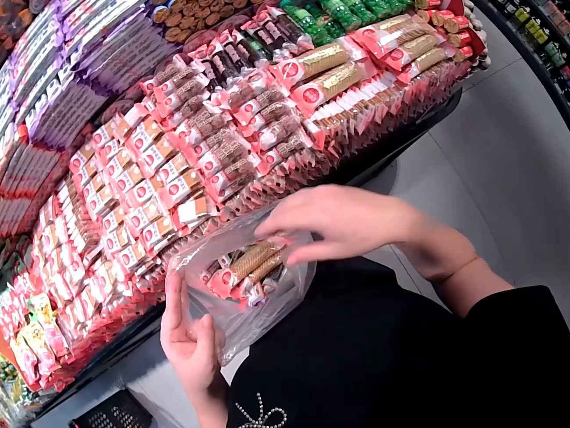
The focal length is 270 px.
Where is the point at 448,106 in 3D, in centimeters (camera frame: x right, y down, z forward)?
(47.5, -33.3, 64.9)

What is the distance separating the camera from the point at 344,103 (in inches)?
14.67

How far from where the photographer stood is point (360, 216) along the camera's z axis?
8.58 inches

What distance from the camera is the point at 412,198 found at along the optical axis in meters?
1.237

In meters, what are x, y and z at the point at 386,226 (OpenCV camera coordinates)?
(0.088, 0.011, 0.221)

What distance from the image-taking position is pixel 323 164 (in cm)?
42.9

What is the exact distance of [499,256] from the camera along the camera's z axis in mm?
1216

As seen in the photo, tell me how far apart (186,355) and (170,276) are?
0.264 ft

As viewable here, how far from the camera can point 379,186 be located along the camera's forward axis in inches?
53.31

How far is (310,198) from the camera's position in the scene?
0.232m

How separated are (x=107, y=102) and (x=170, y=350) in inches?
14.67

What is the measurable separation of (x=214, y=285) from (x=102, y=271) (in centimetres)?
20.1

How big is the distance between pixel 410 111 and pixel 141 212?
1.629ft

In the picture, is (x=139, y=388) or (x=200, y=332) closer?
(x=200, y=332)

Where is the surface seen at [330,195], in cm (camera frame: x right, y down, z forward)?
(3.8, -1.6, 22.6)

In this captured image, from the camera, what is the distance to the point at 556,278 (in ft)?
3.499

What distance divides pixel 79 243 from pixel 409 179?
1.378 m

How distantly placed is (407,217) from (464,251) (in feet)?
0.468

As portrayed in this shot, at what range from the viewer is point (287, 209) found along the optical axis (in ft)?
0.787
